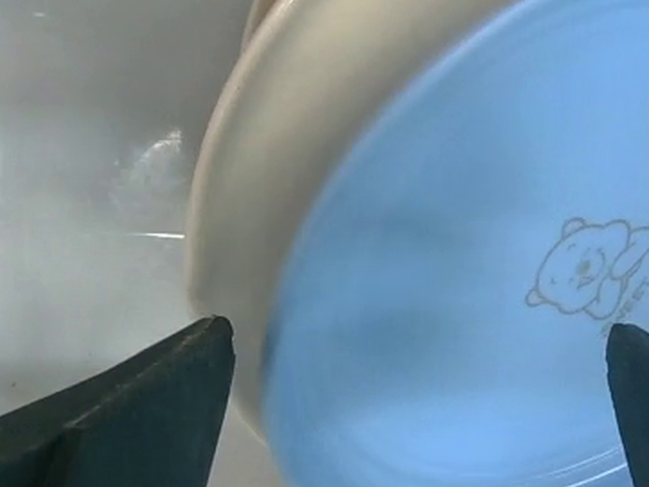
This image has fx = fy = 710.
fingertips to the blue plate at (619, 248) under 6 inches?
yep

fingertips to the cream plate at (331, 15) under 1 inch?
nope

